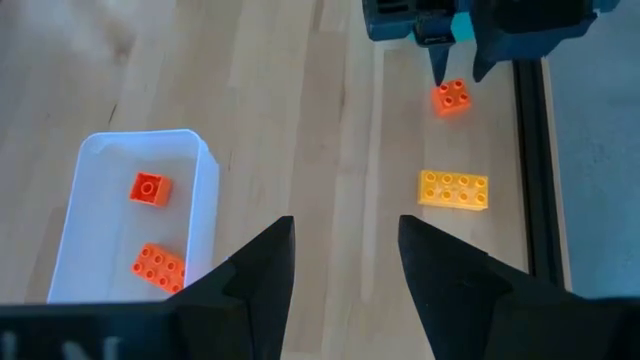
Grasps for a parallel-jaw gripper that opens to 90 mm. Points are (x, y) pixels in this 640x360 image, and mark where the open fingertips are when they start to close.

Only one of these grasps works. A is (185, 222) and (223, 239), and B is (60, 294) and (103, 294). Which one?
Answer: A

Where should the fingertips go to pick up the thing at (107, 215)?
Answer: [[152, 166], [158, 125]]

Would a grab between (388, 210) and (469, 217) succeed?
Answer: No

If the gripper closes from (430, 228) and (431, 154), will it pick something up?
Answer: Yes

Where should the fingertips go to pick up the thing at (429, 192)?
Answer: [[449, 218], [450, 166]]

